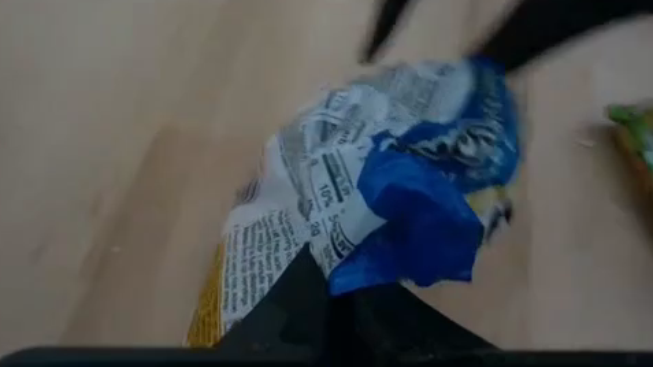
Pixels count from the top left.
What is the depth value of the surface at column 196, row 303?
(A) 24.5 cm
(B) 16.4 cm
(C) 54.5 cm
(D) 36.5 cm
B
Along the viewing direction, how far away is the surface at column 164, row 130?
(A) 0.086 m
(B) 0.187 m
B
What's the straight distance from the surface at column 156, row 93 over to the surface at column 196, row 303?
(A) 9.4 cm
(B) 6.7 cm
A
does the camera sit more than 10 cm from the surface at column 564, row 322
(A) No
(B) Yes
B
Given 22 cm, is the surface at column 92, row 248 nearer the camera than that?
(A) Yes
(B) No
A
